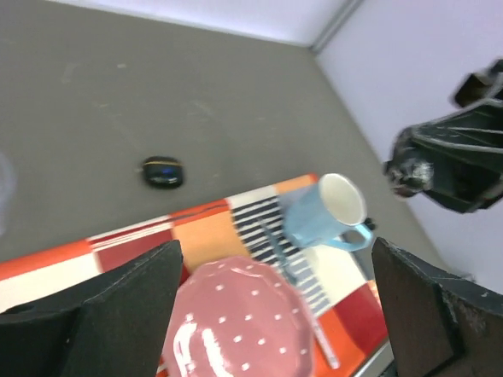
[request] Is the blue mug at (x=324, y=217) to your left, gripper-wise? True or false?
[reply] false
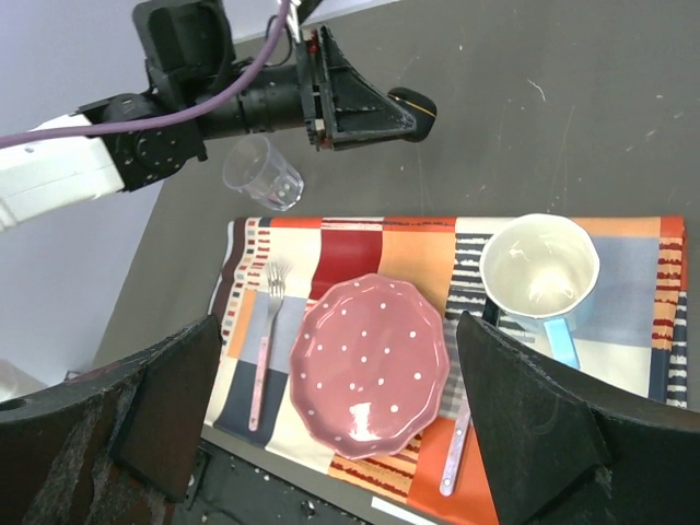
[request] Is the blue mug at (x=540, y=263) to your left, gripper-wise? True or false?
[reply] false
